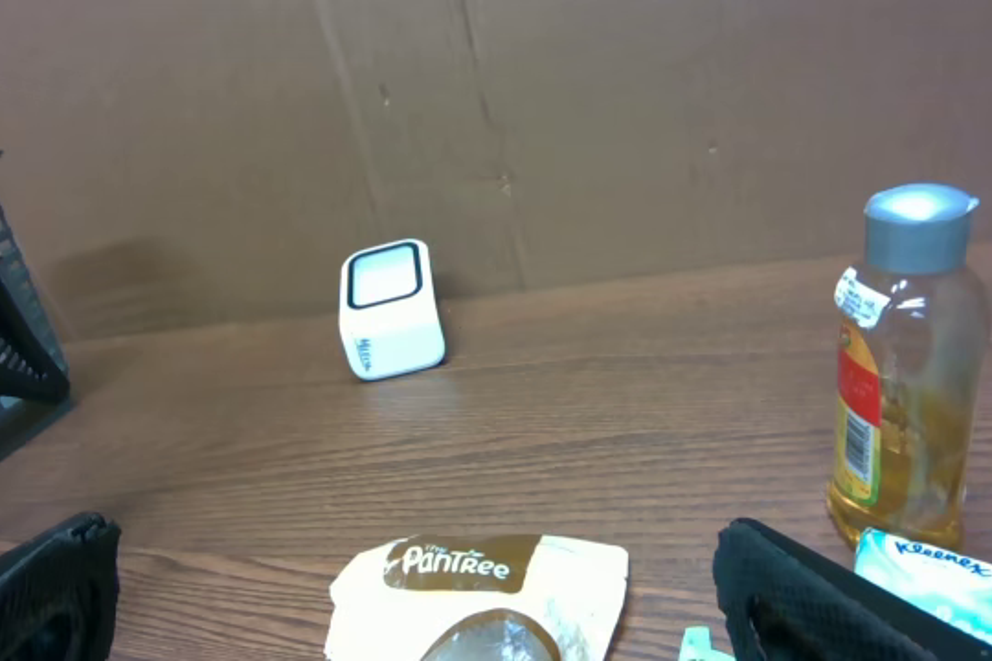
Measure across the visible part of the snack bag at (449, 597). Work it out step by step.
Real size ~ 14.1 cm
Edge pixels: (333, 597), (623, 597)
Size in pixels = 623 - 333 = 290 px
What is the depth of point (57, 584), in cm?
7.9
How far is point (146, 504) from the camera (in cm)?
46.6
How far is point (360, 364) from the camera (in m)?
0.54
